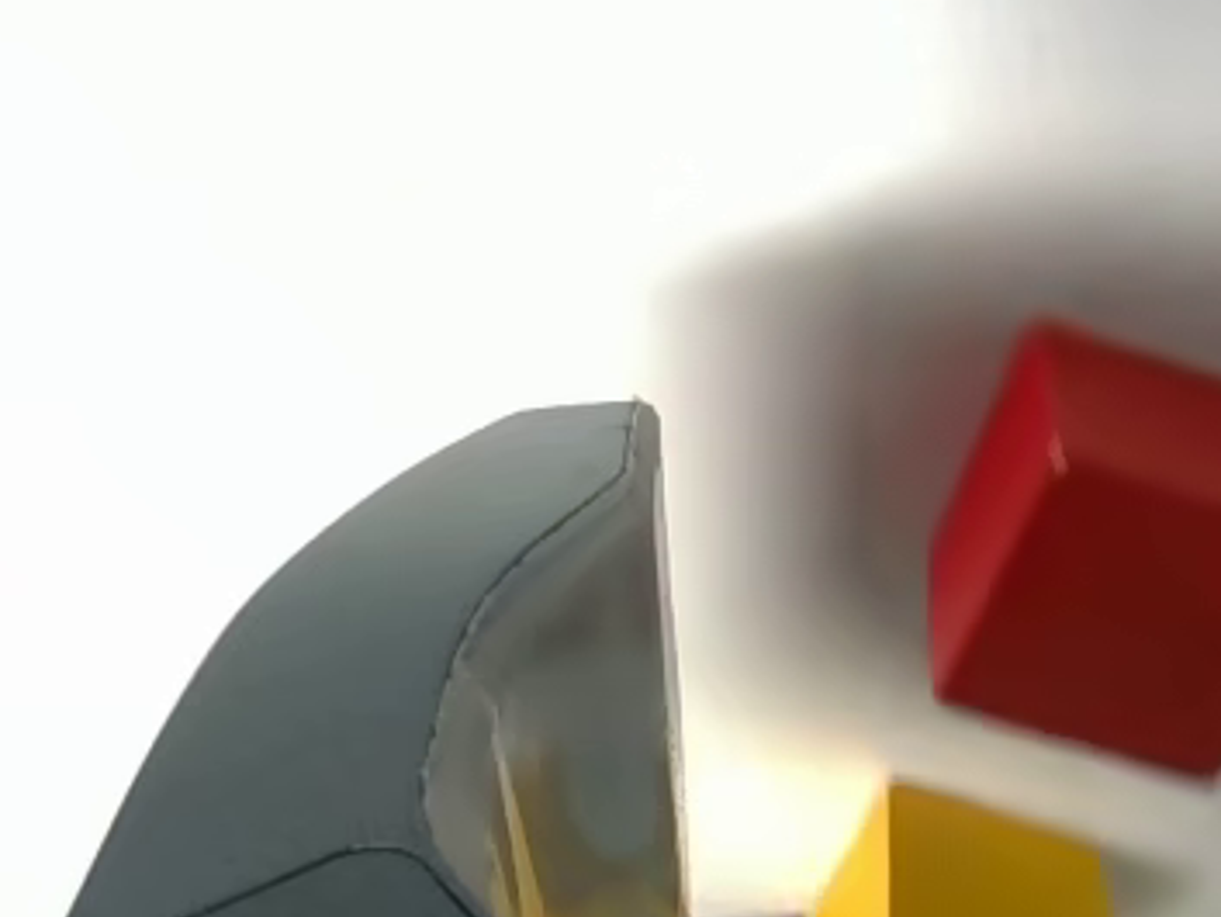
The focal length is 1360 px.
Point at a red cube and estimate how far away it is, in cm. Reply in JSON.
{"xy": [1153, 538], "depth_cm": 15.9}
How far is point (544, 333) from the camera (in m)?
0.200
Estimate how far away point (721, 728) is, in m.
0.236
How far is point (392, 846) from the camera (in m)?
0.075
